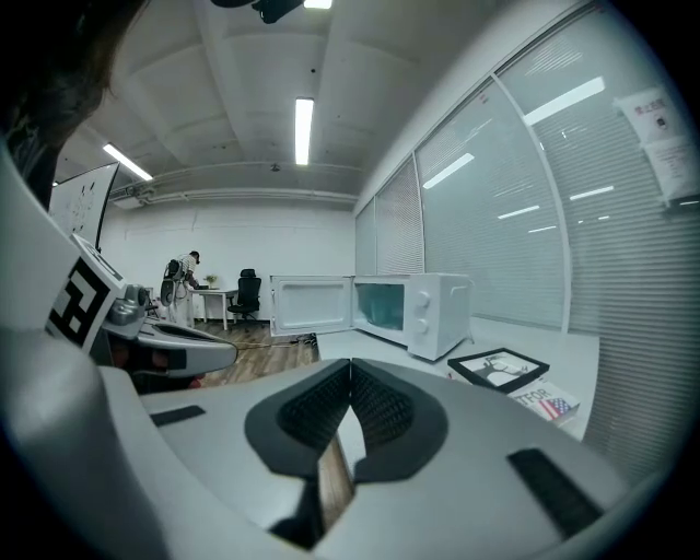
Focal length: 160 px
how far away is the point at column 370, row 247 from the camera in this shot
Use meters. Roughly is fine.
2.68 m
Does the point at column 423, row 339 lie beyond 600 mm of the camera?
no
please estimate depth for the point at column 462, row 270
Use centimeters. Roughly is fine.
105 cm
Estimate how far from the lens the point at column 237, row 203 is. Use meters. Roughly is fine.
3.06 m
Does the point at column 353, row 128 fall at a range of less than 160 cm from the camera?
no
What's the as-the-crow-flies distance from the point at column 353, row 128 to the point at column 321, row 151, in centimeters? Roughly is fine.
86 cm
